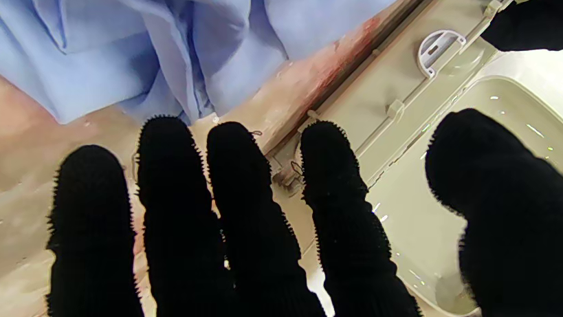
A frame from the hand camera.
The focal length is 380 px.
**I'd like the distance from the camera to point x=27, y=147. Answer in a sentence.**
Along the camera's viewing axis, point x=27, y=147 is 6.0 inches out.

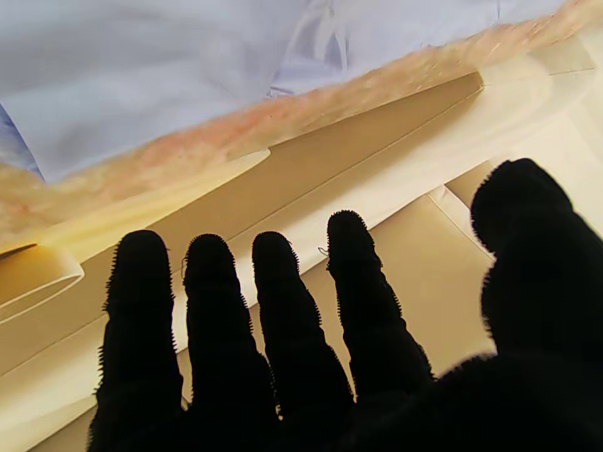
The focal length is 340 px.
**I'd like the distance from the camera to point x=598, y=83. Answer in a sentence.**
Along the camera's viewing axis, point x=598, y=83 is 25.0 inches out.

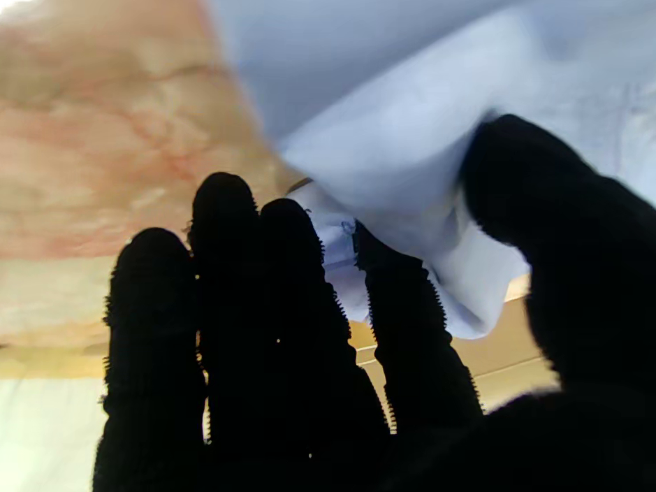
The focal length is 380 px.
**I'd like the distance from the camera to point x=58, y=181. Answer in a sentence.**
Along the camera's viewing axis, point x=58, y=181 is 5.9 inches out.

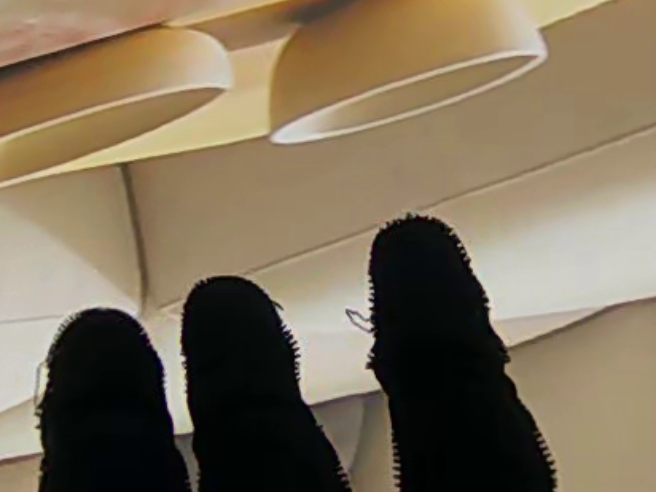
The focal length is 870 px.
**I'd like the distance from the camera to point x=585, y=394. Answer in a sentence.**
Along the camera's viewing axis, point x=585, y=394 is 15.4 inches out.

